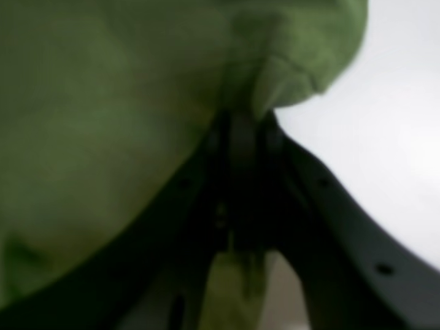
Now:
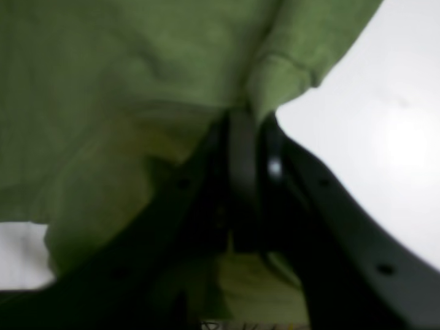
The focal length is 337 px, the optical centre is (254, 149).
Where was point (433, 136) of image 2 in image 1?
out of view
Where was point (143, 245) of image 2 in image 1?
on the gripper
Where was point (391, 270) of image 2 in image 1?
on the gripper
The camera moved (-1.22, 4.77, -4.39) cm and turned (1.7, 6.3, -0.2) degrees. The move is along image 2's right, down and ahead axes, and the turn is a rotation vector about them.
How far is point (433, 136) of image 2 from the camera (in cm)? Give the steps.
Match in image 1: out of view, so can't triangulate
Depth ≈ 17.7 cm
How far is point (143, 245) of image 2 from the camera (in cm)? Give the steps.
Match in image 1: it moves with the camera, so can't triangulate
Depth ≈ 6.4 cm
